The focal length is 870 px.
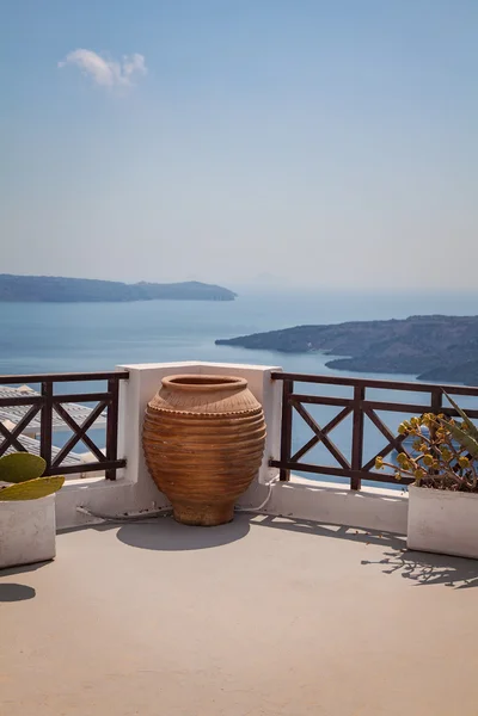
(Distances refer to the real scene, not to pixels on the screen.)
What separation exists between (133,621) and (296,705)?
0.98 m

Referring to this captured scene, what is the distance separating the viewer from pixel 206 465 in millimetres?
4996

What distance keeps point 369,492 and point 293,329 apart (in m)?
10.3

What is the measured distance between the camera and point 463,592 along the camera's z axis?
13.5ft

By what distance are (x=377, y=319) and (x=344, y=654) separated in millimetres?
13923

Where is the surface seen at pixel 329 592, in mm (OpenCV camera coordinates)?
(421, 1097, 4086)

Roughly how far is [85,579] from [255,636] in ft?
3.39

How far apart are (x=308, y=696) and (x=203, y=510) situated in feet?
7.32

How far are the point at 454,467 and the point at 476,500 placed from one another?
0.30m

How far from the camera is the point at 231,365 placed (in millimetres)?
5645

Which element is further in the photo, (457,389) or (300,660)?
(457,389)

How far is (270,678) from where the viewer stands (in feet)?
10.3

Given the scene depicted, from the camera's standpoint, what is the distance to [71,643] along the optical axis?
3.39 meters

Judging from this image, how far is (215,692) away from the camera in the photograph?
9.86 feet

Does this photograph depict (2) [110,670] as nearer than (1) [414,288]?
Yes

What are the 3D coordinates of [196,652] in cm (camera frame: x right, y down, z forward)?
(-16, 113, 335)

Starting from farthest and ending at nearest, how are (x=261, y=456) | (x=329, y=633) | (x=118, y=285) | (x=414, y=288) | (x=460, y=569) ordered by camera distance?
(x=414, y=288) → (x=118, y=285) → (x=261, y=456) → (x=460, y=569) → (x=329, y=633)

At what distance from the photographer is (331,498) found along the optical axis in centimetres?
533

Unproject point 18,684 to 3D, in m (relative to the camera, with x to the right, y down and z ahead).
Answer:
(-0.76, 1.13, 3.03)

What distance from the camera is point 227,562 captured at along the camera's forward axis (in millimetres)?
4504

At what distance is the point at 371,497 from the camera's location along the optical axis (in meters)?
5.24

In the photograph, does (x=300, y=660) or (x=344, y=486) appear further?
(x=344, y=486)

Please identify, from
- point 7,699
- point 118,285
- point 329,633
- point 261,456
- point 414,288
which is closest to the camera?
point 7,699
